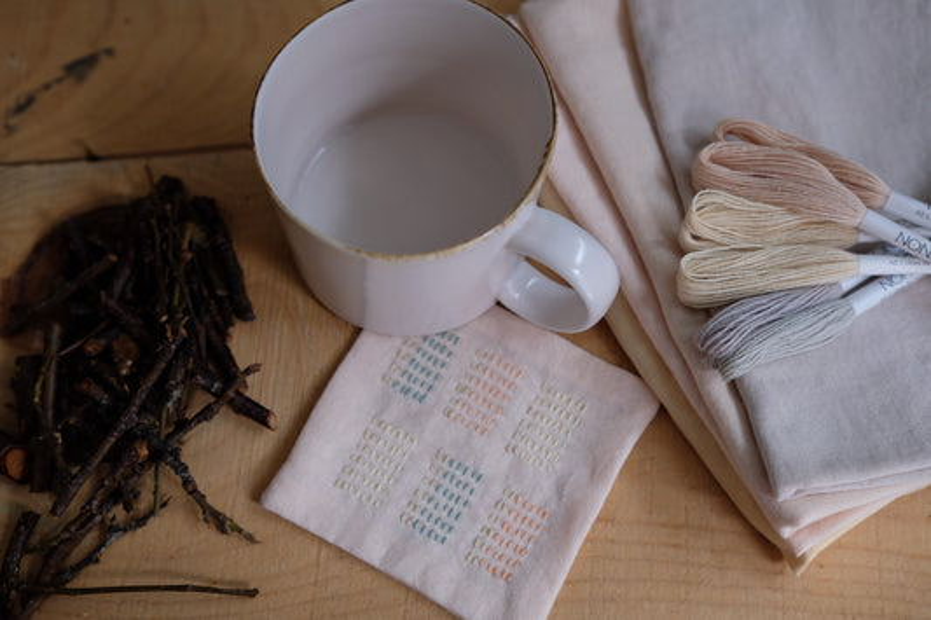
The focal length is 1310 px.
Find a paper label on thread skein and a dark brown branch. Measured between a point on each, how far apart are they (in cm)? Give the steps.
Paper label on thread skein: pixel (879, 290), depth ≈ 39.7 cm
Dark brown branch: pixel (117, 427), depth ≈ 39.3 cm
Gap across the image ≈ 23.4 cm
Depth gap = 39.7 - 39.3 = 0.4 cm
Straight-line distance = sqrt(gap across the image^2 + depth gap^2) = sqrt(23.4^2 + 0.4^2) = 23.4 cm
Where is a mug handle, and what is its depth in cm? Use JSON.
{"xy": [568, 266], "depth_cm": 37.3}
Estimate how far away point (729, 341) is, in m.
0.386
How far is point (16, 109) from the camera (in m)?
0.451
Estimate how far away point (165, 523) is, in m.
0.400
